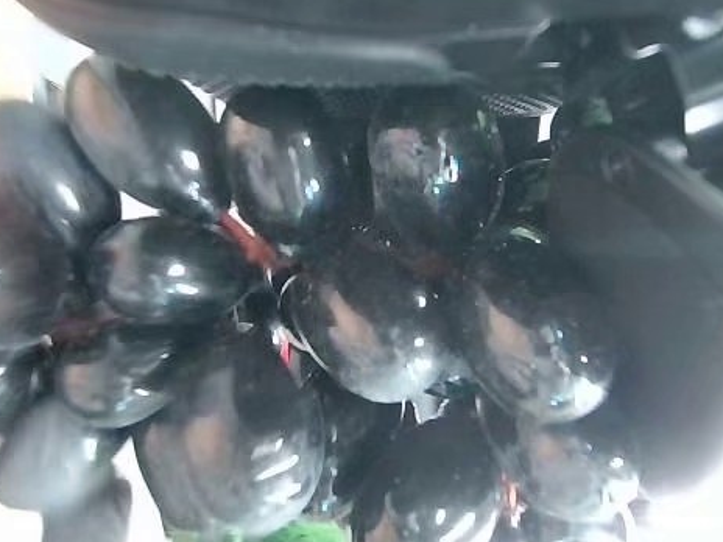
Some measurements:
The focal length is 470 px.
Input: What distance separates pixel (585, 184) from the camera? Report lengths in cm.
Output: 6.2 centimeters.
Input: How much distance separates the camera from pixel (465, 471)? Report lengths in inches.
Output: 3.0 inches.
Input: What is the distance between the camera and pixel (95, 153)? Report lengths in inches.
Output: 2.8 inches.
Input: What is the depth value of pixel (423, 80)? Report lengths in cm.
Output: 6.1 centimeters.
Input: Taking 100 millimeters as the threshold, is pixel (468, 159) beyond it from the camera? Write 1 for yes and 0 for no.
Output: 0
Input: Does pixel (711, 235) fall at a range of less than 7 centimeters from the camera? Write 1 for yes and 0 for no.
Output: 1
